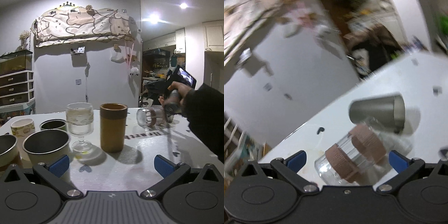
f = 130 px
Please report the distance between the lens and the grey cup at pixel (378, 110).
23 cm
The surface at (409, 118) vs the surface at (395, 100), which is nearer the lens?
the surface at (395, 100)
Give the 3D distance separating the grey cup at pixel (378, 110) and the surface at (375, 31).
97 cm
Using depth, how far is the surface at (408, 66) from the surface at (331, 50)?
69 cm
How far is the surface at (408, 66) from me, looking through this camera?
38 cm
Can you tell me which is farther away, the surface at (331, 50) or the surface at (312, 176)?
the surface at (331, 50)
